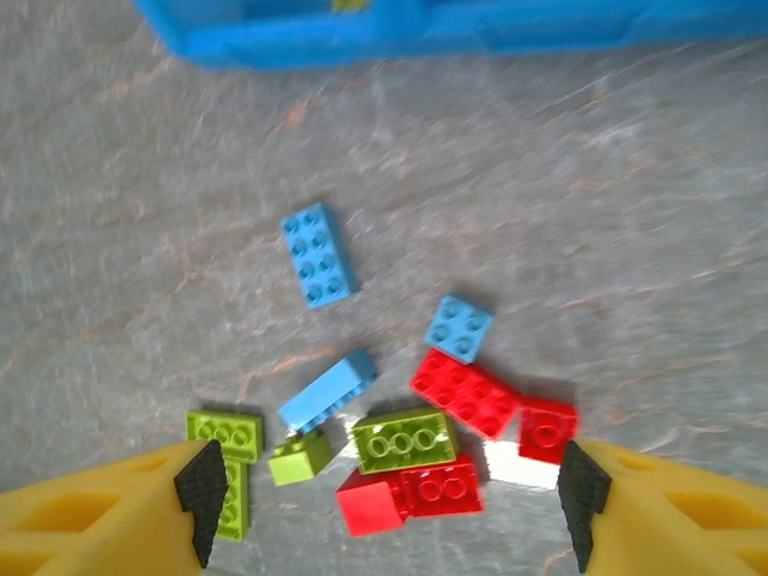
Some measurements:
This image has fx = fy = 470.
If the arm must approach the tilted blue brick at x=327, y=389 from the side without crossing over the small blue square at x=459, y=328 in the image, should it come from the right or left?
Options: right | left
left

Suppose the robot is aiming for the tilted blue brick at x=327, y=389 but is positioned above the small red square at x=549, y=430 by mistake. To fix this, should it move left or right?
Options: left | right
left

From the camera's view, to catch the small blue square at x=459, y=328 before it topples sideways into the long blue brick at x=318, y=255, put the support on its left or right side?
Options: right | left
left

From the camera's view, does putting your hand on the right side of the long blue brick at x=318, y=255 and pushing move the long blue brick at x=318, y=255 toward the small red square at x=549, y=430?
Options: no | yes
no

